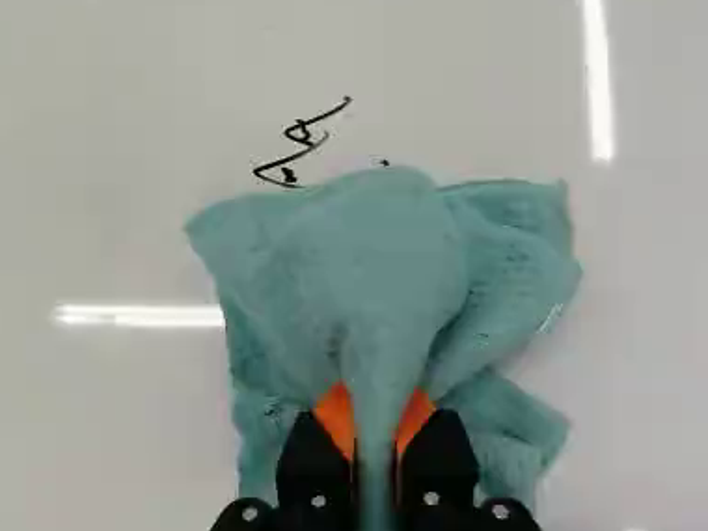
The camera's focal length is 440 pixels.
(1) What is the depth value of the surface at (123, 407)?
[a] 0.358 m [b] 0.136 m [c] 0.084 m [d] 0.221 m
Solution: [d] 0.221 m
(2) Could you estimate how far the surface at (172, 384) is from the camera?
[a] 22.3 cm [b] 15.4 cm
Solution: [a] 22.3 cm
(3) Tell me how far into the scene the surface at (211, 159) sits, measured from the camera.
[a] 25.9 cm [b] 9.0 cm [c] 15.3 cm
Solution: [a] 25.9 cm
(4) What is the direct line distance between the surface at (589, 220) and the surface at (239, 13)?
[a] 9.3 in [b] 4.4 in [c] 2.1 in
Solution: [a] 9.3 in
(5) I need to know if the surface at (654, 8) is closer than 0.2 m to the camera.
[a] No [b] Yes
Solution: [a] No
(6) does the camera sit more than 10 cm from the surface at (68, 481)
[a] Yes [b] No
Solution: [a] Yes
